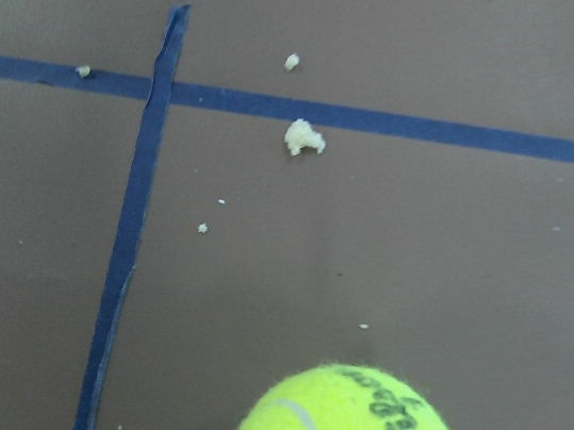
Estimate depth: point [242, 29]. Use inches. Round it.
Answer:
about 8 inches
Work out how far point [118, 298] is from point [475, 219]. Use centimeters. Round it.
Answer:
about 14 centimeters
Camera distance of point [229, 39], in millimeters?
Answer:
about 213 millimeters
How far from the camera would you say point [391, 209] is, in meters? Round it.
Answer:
about 0.20 meters
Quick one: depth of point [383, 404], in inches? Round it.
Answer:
about 5 inches
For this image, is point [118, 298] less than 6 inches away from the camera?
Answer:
no
